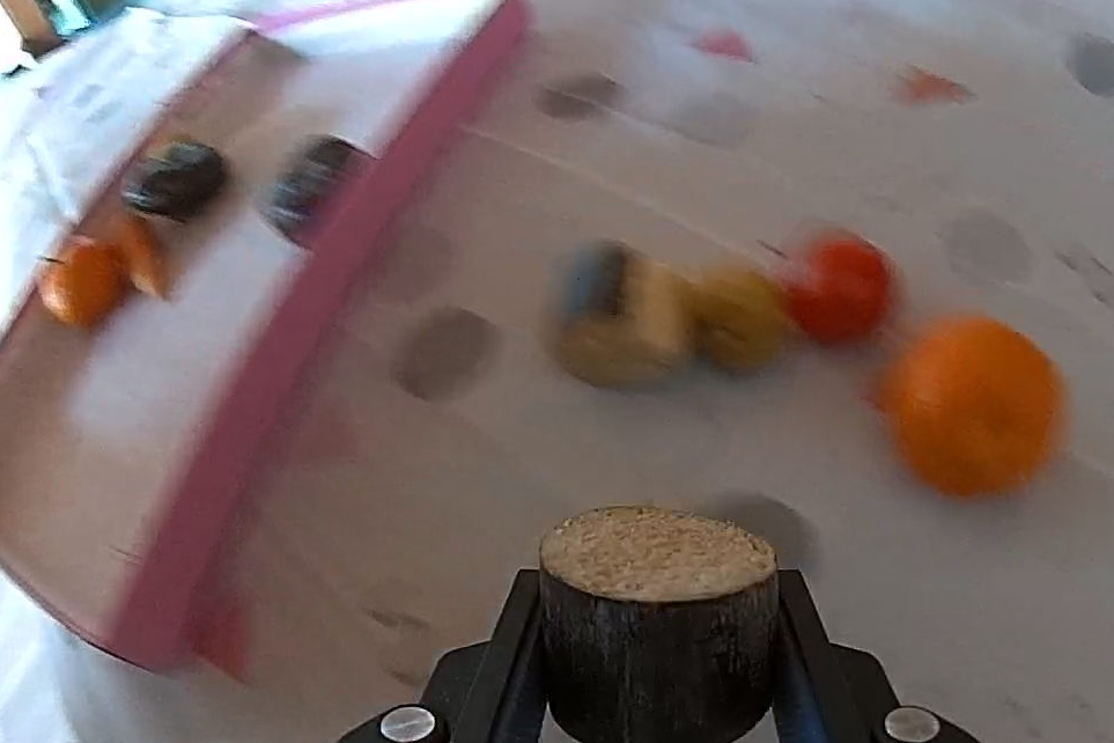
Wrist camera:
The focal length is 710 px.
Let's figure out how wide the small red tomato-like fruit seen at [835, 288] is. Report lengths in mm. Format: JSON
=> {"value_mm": 27}
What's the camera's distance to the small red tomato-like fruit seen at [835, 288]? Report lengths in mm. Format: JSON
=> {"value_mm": 174}
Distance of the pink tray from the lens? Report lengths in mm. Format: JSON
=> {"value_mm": 202}
